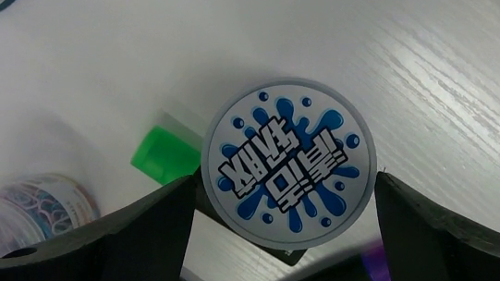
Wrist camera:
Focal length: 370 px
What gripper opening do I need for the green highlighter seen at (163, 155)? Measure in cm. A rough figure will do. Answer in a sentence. The estimated width of the green highlighter seen at (163, 155) is 3 cm.
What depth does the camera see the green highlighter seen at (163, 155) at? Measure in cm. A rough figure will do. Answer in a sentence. The camera sees the green highlighter seen at (163, 155) at a depth of 19 cm.
